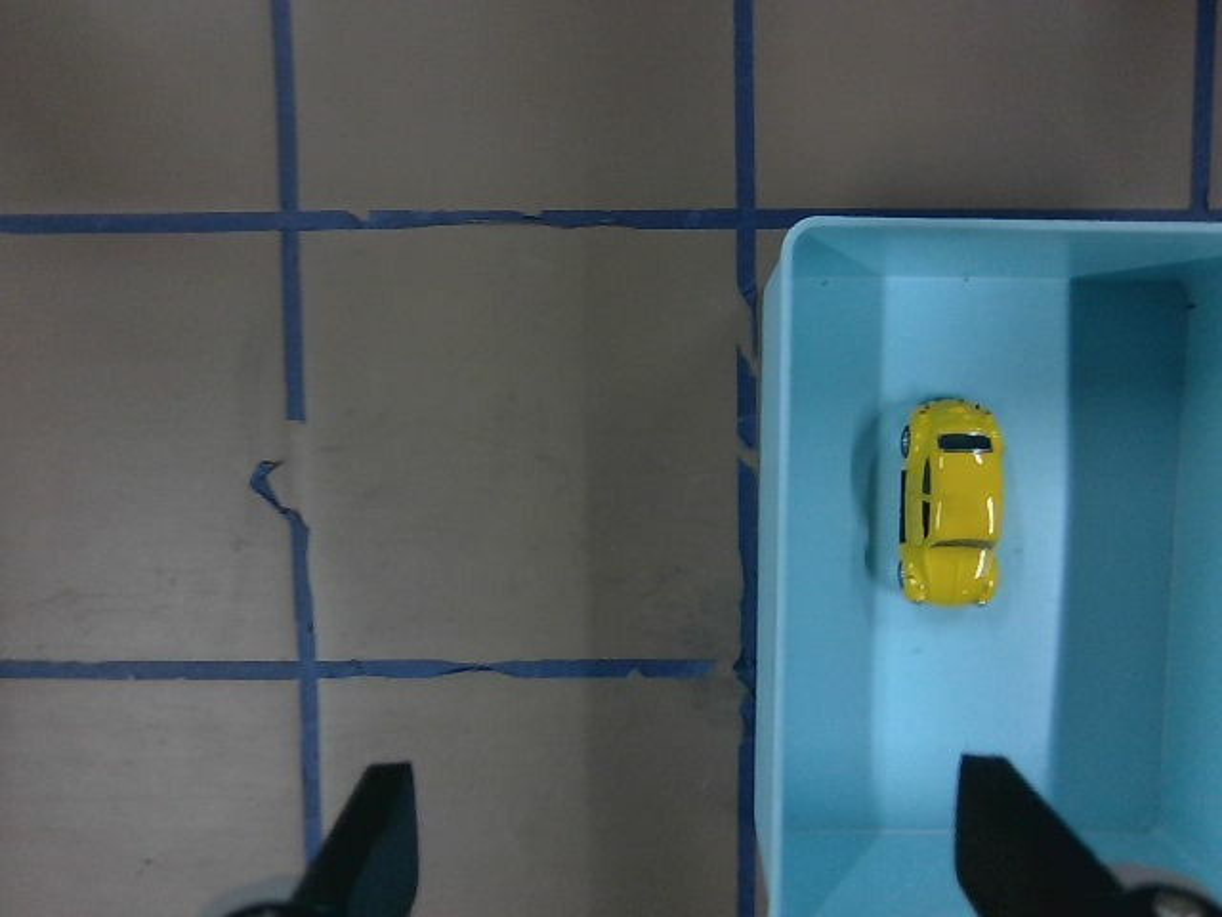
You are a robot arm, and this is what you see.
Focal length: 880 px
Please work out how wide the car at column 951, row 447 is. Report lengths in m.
0.048 meters

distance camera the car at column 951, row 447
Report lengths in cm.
43.2 centimeters

